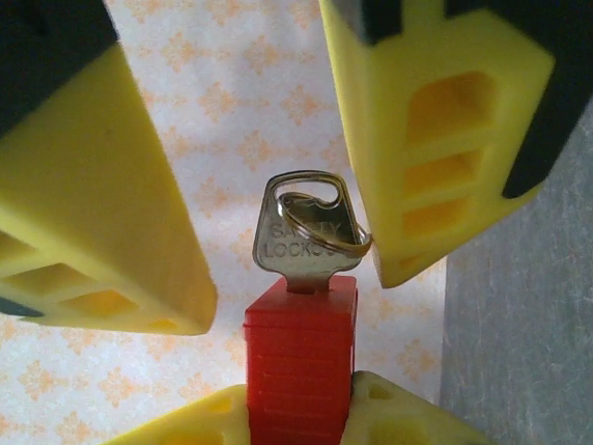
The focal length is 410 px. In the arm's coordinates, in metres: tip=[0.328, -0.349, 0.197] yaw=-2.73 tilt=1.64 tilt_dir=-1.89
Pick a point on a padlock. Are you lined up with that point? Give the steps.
Padlock: at (300, 354)
Where the gripper would land if lowered vertically: right of the image
Gap right in the image ≈ 0.010 m, after correcting for the viewing angle (in raw pixels, the point is left of the landing spot)
Gap up in the image ≈ -0.023 m
Image right, in the arm's axes = (cos(yaw), sin(yaw)) = (cos(-2.73), sin(-2.73)) = (-0.916, -0.400)
Image up, in the arm's axes = (-sin(yaw), cos(yaw)) = (0.400, -0.916)
Move = gap right · image right + gap up · image up = 0.010 · (-0.916, -0.400) + (-0.023) · (0.400, -0.916) = (-0.018, 0.017) m
New position = tip + move = (0.328, -0.349) + (-0.018, 0.017) = (0.310, -0.332) m
Distance to move = √((-0.018)² + 0.017²) = 0.025 m
Lined up (within 0.02 m)? 0.025 ≥ 0.02, so no
